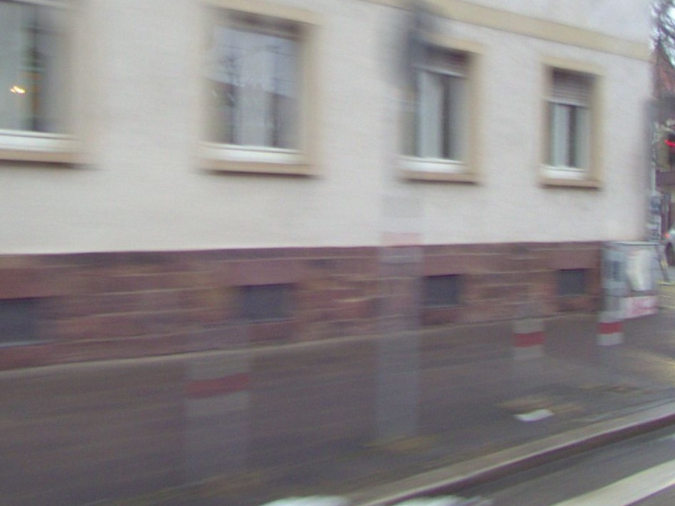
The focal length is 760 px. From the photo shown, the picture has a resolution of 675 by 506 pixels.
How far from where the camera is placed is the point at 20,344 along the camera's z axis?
21.3ft

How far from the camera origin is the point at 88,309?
6.87 metres

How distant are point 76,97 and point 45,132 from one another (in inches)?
17.3

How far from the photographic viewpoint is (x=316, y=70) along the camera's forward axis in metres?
8.43

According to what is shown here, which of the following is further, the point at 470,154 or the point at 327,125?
the point at 470,154

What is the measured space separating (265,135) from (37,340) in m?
3.41

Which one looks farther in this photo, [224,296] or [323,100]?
[323,100]

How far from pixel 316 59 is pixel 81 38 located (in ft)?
8.87

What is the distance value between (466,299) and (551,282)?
1.71m

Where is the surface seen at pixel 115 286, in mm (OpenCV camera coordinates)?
(-2103, 303, 7018)

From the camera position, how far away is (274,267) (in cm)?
814

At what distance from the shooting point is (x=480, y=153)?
1012 centimetres

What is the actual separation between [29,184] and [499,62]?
6.43 m

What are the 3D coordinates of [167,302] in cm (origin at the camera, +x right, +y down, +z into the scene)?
(-168, 47, 736)

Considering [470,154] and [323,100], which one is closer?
[323,100]

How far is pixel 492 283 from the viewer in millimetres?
10277

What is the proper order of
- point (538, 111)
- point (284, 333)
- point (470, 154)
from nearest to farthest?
point (284, 333), point (470, 154), point (538, 111)

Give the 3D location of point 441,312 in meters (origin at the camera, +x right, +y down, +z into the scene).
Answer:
(1.28, 0.71, 9.72)

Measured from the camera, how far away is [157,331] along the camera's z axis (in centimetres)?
734

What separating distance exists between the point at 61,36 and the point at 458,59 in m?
5.30

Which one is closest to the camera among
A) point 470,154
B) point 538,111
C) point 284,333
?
point 284,333

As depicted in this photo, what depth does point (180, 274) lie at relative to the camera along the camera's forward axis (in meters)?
7.44

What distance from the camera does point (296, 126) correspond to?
8581mm
